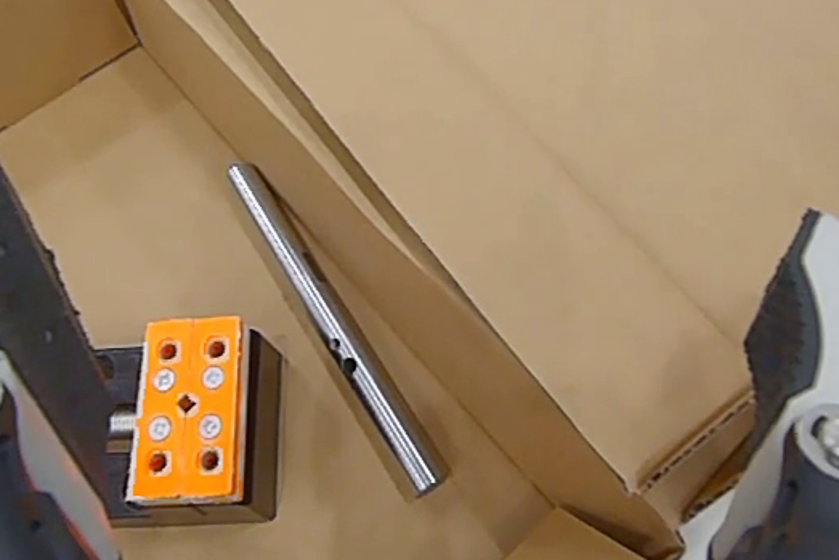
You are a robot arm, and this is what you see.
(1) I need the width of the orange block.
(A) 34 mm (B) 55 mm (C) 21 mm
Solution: (A) 34 mm
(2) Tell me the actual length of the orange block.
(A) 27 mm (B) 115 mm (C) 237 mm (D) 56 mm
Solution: (D) 56 mm
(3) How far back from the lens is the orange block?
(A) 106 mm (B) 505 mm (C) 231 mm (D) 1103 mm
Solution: (C) 231 mm
